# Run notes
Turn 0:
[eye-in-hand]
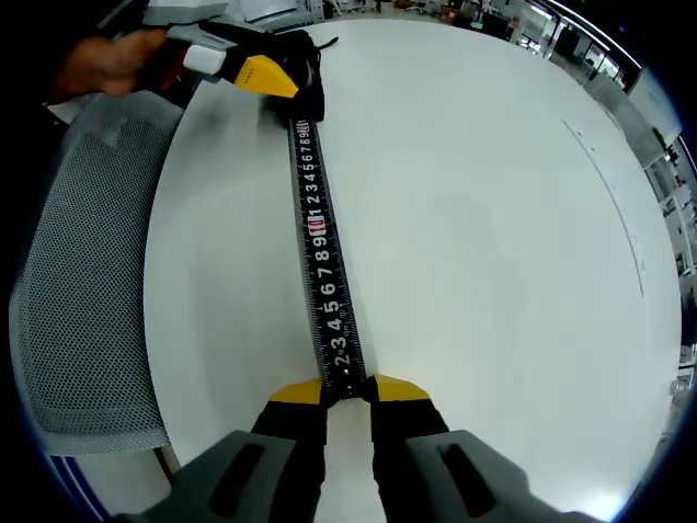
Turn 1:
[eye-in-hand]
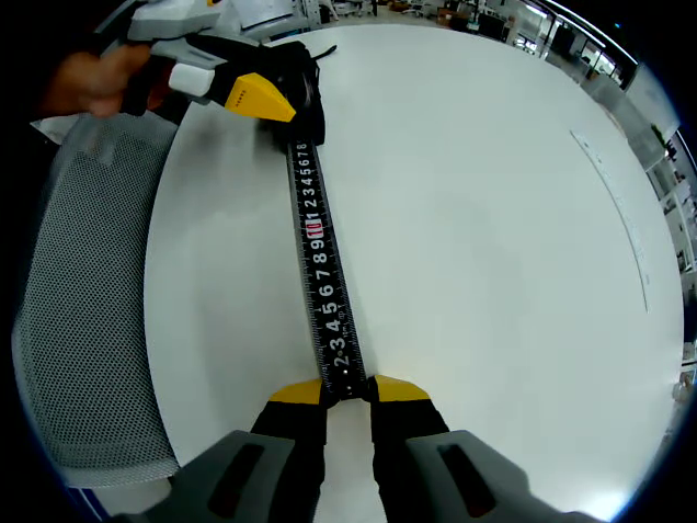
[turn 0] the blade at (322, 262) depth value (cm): 13.0
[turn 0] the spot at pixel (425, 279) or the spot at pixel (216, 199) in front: spot at pixel (425, 279)
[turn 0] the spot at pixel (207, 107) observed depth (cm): 21.8
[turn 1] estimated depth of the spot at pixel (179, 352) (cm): 13.2
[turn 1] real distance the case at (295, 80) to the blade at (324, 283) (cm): 14.0
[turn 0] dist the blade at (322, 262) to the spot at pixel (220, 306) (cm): 7.9
